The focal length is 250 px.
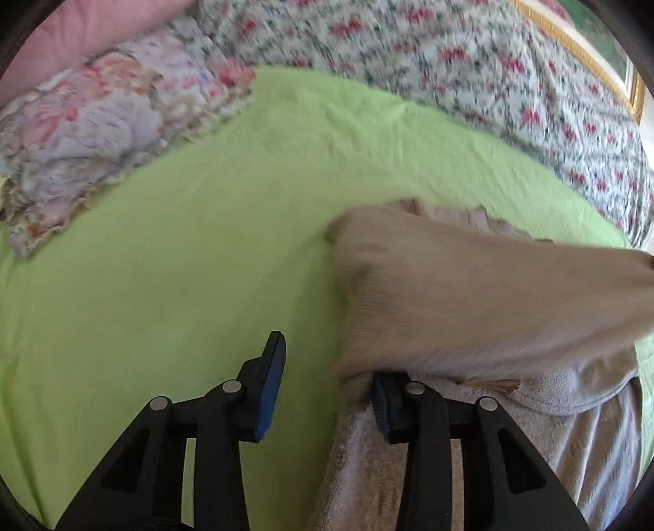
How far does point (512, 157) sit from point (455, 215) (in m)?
0.255

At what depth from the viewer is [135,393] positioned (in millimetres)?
115

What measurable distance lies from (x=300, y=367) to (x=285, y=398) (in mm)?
22

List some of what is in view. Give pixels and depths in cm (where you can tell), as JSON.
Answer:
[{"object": "beige fleece garment", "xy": [449, 294], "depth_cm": 11.2}, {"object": "lime-green sheet", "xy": [184, 266], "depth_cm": 17.9}, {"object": "pastel floral pillow", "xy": [94, 135]}, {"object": "pink pillow", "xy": [82, 36]}, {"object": "floral quilt", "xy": [469, 82], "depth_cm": 26.5}]

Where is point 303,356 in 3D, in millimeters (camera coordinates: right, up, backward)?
(-12, -51, -150)

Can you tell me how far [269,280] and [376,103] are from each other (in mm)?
339

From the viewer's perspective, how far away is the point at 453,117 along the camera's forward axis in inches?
12.91

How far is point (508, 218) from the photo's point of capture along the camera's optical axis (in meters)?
0.296

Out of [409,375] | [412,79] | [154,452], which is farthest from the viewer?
[412,79]

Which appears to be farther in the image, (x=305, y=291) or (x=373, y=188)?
(x=373, y=188)

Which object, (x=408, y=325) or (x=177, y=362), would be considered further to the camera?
(x=177, y=362)

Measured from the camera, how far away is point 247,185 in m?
0.249

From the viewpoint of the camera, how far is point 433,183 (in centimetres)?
30.7

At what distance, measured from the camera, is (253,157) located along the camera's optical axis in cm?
28.6

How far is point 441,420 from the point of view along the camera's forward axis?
60 mm

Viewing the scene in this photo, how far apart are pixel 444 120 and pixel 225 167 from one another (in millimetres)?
353

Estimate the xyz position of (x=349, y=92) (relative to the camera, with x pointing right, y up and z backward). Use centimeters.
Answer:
(4.4, 29.3, -32.8)

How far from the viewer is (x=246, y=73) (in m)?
0.322
